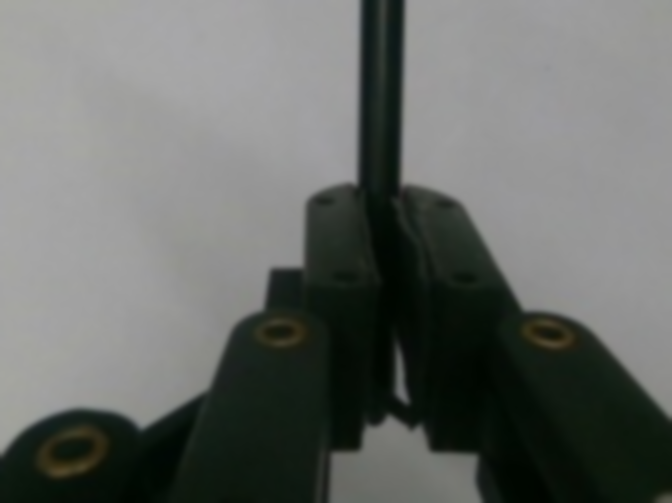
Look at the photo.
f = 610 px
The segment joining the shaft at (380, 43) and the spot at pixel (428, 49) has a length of 12.0 centimetres.
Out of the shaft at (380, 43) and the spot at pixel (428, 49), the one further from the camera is the spot at pixel (428, 49).
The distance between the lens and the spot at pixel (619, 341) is 14.6 centimetres.
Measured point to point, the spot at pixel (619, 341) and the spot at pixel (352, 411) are 9.4 centimetres apart.
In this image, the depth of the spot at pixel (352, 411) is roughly 7.8 centimetres.
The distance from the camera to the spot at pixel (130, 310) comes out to 14.8 centimetres.
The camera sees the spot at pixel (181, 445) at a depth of 6.5 centimetres.
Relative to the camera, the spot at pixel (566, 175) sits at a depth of 16.9 centimetres.
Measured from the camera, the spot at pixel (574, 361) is 6.5 centimetres away.
